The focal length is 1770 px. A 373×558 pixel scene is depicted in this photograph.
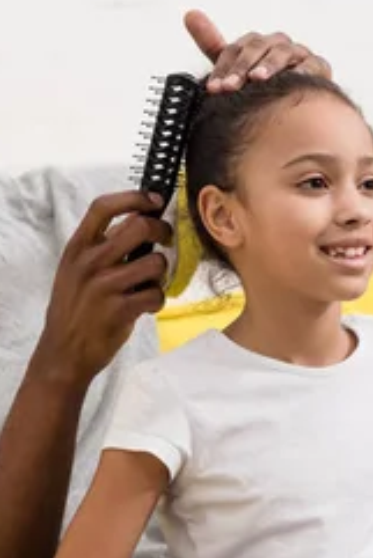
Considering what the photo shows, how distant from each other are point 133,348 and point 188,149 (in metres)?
0.29

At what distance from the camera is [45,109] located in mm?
2326

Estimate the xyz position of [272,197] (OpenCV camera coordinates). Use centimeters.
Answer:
(6, -6, 133)

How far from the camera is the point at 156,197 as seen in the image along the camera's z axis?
136 cm

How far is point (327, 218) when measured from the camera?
1319 mm

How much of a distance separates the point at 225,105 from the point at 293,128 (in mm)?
67

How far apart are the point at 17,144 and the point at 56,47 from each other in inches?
5.7

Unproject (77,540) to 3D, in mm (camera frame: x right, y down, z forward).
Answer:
(-78, 187, 1274)

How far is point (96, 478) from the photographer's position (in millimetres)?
1303

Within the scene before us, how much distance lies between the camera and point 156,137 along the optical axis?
4.54ft

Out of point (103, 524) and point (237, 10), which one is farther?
point (237, 10)

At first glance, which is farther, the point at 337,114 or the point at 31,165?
the point at 31,165

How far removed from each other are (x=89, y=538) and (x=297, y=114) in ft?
1.16

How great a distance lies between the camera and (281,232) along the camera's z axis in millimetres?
1327

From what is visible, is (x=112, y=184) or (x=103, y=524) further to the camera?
(x=112, y=184)

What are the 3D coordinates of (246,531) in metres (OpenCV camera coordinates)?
(0.04, 0.19, 1.32)

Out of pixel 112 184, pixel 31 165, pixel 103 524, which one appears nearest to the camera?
pixel 103 524

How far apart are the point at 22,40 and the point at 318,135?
1.04 meters

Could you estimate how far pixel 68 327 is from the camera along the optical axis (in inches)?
53.6

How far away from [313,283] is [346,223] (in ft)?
0.17

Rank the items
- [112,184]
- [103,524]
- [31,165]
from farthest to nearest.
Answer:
[31,165], [112,184], [103,524]

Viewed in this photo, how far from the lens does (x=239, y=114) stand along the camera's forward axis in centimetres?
137

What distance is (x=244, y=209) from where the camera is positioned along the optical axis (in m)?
1.36
